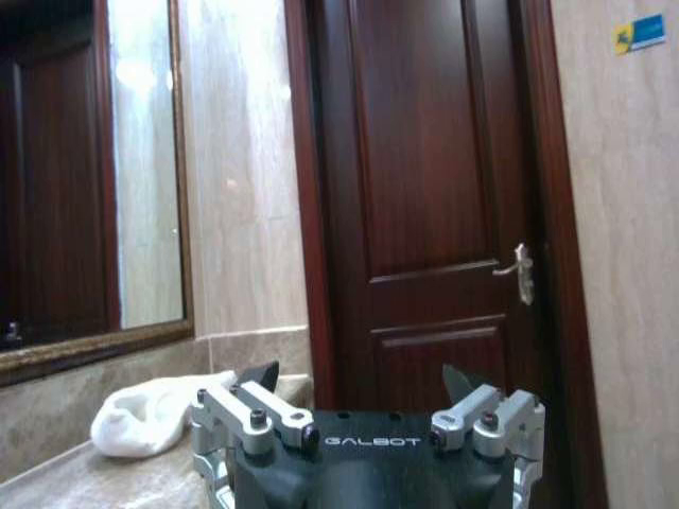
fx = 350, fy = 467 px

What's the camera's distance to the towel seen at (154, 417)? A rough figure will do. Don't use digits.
Sixty-nine centimetres.
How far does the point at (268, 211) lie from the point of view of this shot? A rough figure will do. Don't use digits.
One hundred twenty-three centimetres.
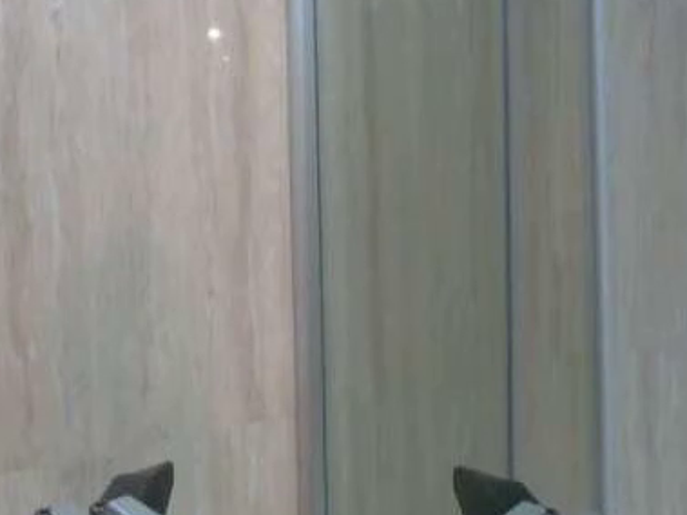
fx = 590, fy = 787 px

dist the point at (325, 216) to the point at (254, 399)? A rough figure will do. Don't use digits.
Twenty-four centimetres.
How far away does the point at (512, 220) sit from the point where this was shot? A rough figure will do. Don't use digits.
Sixty-six centimetres.
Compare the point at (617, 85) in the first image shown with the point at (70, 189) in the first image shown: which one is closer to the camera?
The point at (617, 85) in the first image shown.
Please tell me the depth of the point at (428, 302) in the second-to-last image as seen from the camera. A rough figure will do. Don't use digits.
One hundred twenty centimetres.
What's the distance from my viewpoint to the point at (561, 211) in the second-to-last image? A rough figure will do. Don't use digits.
One hundred one centimetres.
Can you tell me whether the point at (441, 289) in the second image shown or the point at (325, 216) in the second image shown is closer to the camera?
The point at (441, 289) in the second image shown.
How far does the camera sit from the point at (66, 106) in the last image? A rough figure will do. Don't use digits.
Seventy-five centimetres.
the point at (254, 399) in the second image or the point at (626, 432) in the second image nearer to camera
The point at (254, 399) in the second image.
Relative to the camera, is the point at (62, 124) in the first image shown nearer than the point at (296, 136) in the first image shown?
No.
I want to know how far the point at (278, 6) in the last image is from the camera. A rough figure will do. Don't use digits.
Ninety-four centimetres.
